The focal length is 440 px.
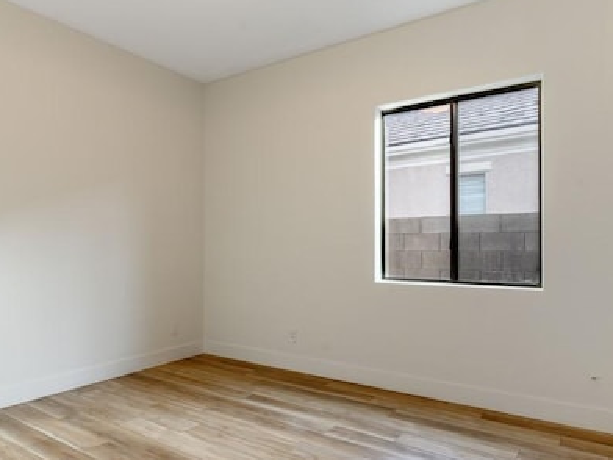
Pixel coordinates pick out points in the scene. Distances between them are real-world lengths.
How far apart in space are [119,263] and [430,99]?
113 inches

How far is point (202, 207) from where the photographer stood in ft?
14.9

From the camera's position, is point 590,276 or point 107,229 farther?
point 107,229

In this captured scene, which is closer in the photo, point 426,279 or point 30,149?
point 30,149

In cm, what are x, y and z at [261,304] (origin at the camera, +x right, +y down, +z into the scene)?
(-45, 71, 416)

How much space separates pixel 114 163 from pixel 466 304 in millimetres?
2996

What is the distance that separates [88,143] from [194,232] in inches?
56.4

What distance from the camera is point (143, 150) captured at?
3.89 meters

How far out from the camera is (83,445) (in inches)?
90.3

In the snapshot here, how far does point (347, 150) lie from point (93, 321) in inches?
100

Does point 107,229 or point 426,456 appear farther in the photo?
point 107,229

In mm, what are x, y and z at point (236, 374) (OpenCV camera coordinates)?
(-629, 1277, 3789)

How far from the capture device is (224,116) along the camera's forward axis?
446cm

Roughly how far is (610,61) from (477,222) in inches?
47.4

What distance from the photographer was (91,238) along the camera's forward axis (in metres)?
3.40

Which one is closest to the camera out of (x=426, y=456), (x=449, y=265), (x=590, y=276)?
(x=426, y=456)

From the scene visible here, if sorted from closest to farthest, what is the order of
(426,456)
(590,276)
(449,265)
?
1. (426,456)
2. (590,276)
3. (449,265)

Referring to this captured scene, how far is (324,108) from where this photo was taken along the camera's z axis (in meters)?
3.89

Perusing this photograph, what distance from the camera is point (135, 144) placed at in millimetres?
3809

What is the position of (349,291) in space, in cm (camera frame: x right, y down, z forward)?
(33, 52, 372)

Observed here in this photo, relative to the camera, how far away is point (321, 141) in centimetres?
390

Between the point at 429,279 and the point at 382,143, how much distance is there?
3.81ft

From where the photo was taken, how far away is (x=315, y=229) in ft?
12.8
